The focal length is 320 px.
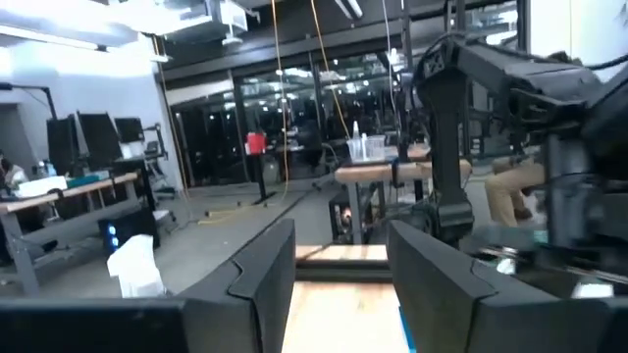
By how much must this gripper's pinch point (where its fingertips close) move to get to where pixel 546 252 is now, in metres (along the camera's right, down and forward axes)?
(0.175, 0.039, 0.143)

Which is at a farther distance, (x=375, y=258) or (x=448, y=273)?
(x=375, y=258)

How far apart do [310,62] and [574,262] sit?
4629 millimetres

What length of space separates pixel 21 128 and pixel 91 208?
50.42 inches

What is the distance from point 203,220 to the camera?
13.688 ft

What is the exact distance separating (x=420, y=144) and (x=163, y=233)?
3300 millimetres

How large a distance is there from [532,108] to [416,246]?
0.292 m

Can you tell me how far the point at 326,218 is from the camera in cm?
360.9

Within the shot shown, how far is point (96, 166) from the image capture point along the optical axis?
3294mm

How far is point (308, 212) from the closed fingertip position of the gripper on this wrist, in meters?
3.837

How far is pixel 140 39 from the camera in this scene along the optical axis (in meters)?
4.522

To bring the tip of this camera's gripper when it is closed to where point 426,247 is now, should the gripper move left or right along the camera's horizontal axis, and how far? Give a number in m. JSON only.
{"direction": "right", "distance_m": 0.019}

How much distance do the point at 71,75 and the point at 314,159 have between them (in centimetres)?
325.0

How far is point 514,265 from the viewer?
263 mm

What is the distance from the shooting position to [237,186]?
5.338 m

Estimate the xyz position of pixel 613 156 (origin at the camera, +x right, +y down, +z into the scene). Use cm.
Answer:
(23.4, -1.8, 24.7)

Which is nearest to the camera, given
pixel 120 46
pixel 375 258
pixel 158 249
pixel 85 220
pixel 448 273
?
pixel 448 273

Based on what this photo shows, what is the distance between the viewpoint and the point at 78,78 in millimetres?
3996

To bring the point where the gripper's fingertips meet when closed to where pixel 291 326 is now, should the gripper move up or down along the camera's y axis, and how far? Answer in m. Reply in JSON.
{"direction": "down", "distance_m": 0.241}

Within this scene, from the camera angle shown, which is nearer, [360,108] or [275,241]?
[275,241]

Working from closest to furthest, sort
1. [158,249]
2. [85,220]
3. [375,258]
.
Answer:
[375,258] → [85,220] → [158,249]

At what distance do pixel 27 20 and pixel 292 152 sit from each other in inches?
127.81

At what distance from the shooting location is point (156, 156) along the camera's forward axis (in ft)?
14.062

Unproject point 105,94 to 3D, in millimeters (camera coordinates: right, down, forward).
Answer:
(-2867, -1159, 4287)

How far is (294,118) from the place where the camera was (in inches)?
187.71

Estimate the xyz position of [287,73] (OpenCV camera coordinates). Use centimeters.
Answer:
(-42.6, -156.5, 466.2)

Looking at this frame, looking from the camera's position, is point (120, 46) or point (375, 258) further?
point (120, 46)
